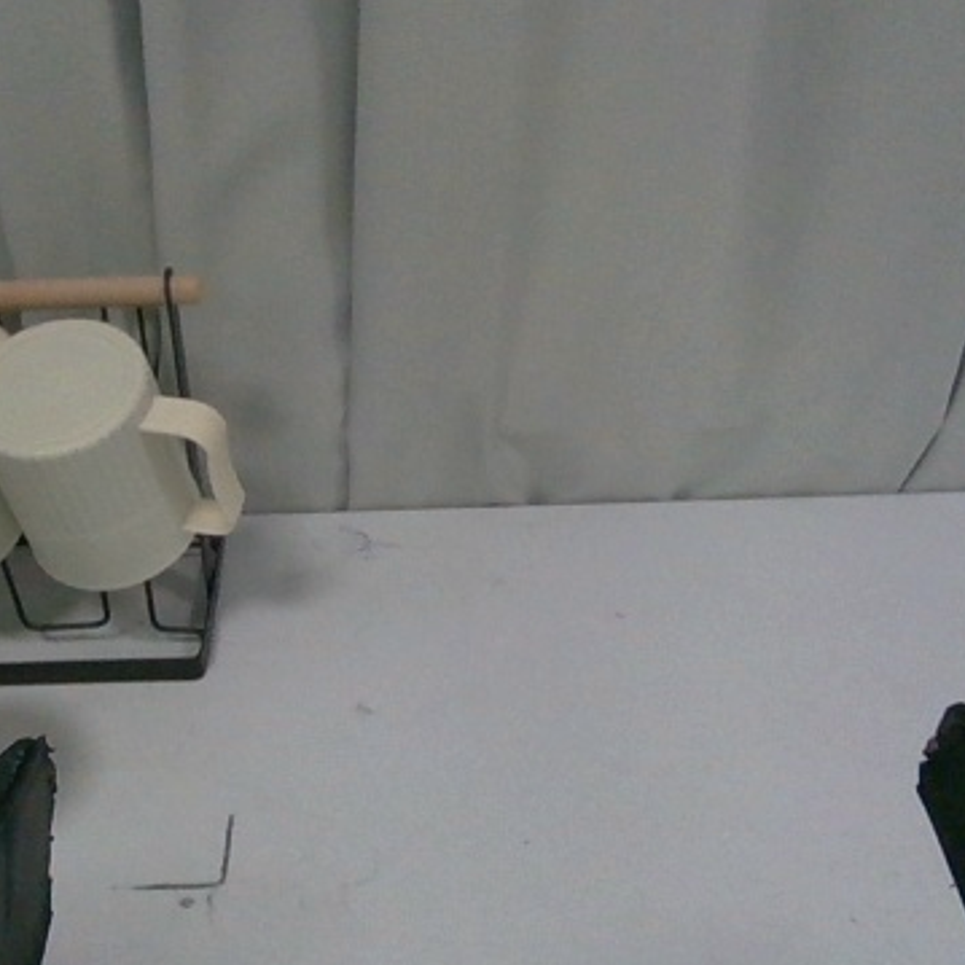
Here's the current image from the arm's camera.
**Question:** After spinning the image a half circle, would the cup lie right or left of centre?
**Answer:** Right.

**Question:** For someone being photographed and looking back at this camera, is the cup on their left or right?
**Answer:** Right.

